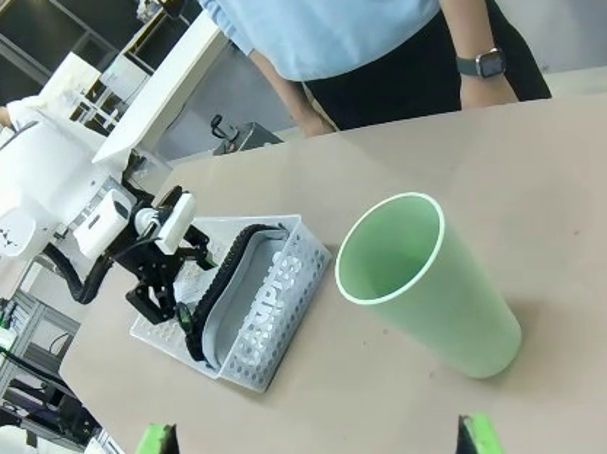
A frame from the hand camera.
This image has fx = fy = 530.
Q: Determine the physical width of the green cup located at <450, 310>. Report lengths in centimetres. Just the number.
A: 7
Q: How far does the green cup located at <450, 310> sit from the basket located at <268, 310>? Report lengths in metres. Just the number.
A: 0.28
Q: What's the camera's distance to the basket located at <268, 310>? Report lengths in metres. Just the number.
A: 0.58
